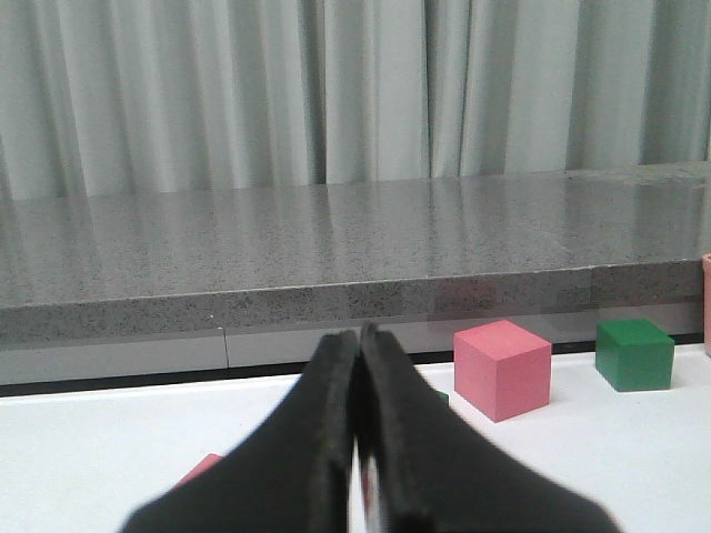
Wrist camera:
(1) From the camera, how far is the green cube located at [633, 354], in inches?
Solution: Maybe 19.5 in.
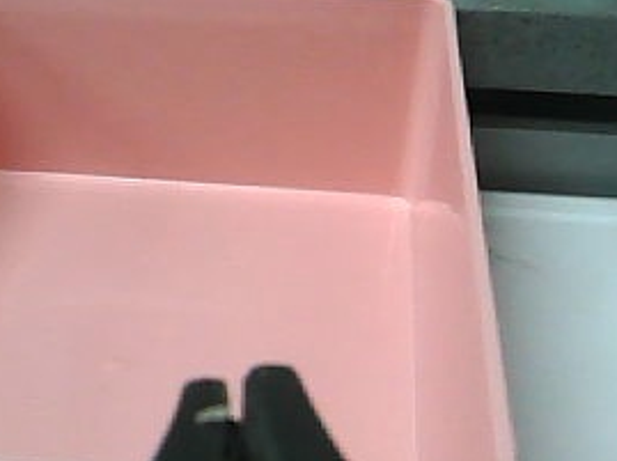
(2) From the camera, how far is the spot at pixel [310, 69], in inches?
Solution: Maybe 20.2 in.
